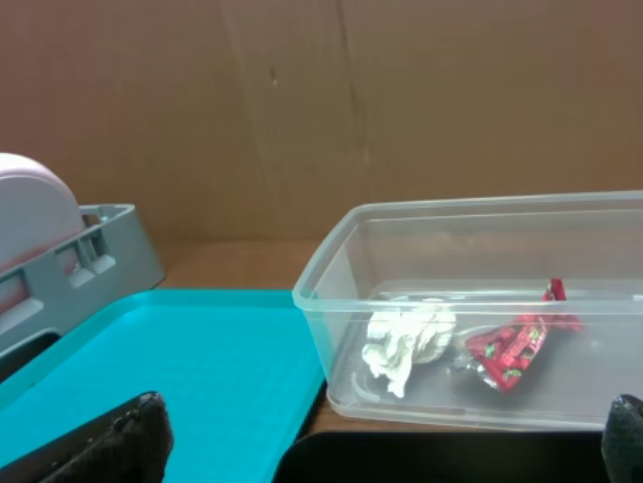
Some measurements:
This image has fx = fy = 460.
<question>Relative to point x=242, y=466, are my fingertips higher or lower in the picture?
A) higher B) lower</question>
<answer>A</answer>
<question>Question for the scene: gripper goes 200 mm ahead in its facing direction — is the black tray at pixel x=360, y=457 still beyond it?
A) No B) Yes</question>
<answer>A</answer>
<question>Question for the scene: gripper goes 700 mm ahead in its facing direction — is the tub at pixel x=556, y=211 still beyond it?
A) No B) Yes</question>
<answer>A</answer>
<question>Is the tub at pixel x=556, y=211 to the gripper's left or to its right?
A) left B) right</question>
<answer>B</answer>
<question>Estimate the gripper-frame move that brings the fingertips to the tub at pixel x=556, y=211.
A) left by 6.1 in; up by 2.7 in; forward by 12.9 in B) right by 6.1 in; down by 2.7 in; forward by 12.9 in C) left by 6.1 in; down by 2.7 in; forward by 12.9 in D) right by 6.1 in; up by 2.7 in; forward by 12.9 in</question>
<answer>B</answer>
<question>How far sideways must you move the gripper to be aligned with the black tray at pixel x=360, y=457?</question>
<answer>Left by 0.6 in</answer>
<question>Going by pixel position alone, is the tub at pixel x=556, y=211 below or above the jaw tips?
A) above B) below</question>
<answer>A</answer>
